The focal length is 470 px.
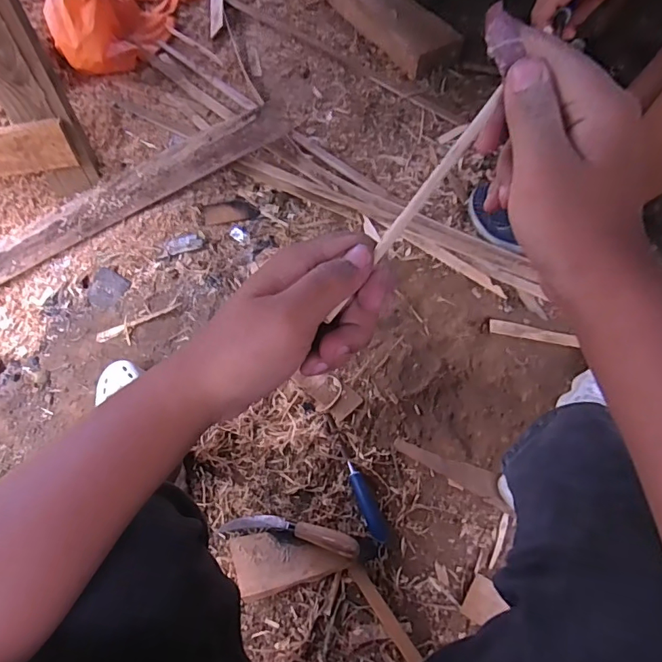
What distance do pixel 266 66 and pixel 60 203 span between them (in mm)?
652

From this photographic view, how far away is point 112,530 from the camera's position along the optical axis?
23.1 centimetres

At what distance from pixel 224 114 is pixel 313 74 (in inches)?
9.99

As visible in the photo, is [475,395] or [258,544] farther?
[475,395]

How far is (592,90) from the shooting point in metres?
0.28

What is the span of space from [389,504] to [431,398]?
7.98 inches

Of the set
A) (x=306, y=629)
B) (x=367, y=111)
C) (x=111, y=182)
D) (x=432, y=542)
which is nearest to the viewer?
(x=306, y=629)

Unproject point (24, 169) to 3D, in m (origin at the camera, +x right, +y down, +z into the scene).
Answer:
(-0.707, -0.365, 1.037)

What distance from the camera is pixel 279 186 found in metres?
1.06

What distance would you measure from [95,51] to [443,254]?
1.01 m

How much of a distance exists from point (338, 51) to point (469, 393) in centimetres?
99.8

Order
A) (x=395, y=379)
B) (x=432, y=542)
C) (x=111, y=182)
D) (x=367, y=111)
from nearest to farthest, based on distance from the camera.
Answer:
1. (x=432, y=542)
2. (x=395, y=379)
3. (x=111, y=182)
4. (x=367, y=111)

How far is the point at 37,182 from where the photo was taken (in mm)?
1097

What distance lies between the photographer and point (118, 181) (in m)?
1.08

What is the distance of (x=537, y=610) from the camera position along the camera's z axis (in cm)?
31.6

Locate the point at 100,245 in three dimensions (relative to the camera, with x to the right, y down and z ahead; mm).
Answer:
(-515, -185, 1007)

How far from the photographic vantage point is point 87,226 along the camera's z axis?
104.3 cm

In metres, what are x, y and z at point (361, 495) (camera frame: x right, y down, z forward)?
(0.044, 0.253, 0.696)

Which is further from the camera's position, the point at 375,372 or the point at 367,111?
the point at 367,111

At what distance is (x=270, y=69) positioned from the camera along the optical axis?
4.348ft

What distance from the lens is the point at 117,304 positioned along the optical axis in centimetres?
91.6

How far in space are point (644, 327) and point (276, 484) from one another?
22.03 inches

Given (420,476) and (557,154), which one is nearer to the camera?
(557,154)
